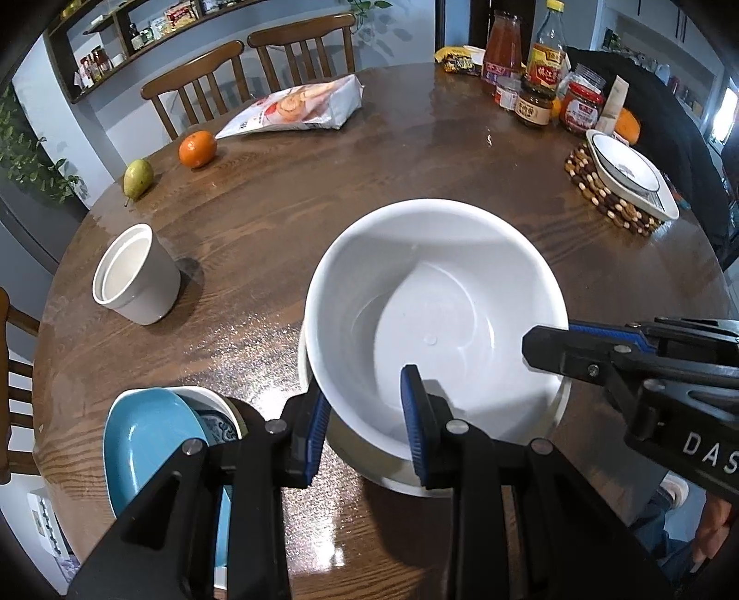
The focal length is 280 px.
Does pixel (242, 457) lie beyond 10 centimetres of the camera? Write 1 for yes and 0 for no.
0
Does pixel (208, 247) lie beyond 10 centimetres of the camera? Write 1 for yes and 0 for no.
1
Does pixel (335, 382) lie beyond 20 centimetres of the camera? Write 1 for yes and 0 for no.
0
Does pixel (383, 257) lie beyond 30 centimetres of the camera? Write 1 for yes and 0 for no.
0
